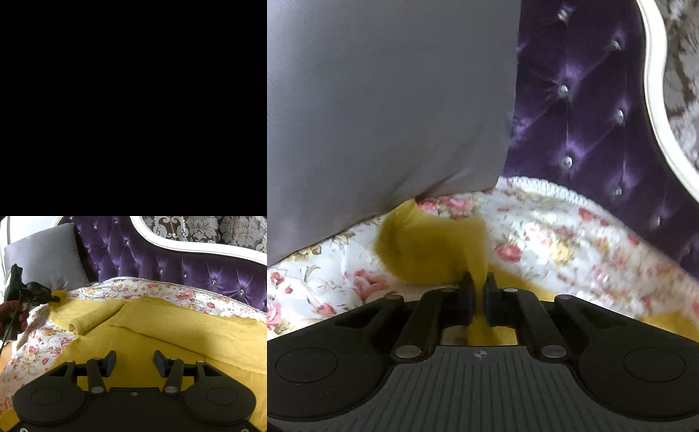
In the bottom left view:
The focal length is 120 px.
The floral bedspread at (x=50, y=342) appears at a camera distance of 20.1 cm.
Between the rolled sleeve at (x=93, y=319) and the mustard-yellow knit garment at (x=150, y=332), the lens is nearest to the mustard-yellow knit garment.
Of pixel (x=207, y=240) and pixel (x=155, y=334), the camera is closer to pixel (x=155, y=334).
Seen from the camera, the purple tufted headboard at (x=167, y=262) lies at a depth of 38.4 cm.
From the purple tufted headboard at (x=167, y=262) to the rolled sleeve at (x=93, y=319) it is 32.1 cm.
